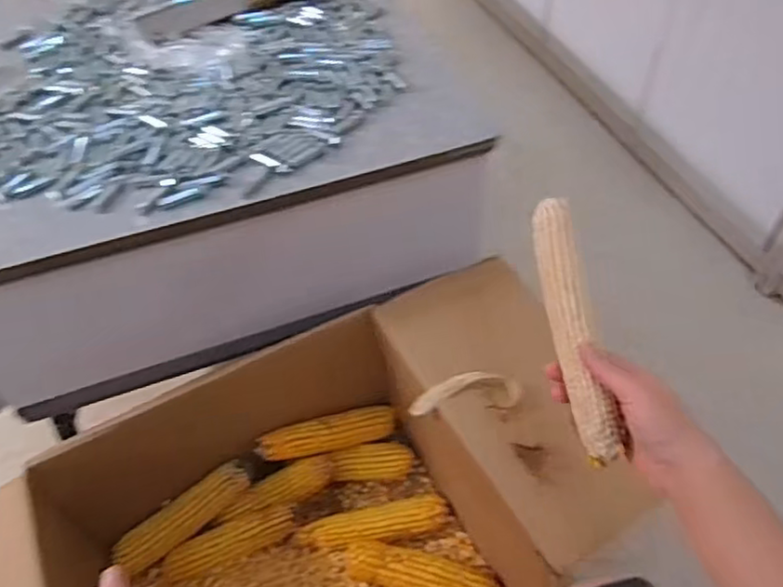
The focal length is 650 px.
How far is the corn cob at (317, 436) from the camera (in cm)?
95.3
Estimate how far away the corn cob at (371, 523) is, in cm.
90.9
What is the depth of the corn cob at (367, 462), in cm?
96.2
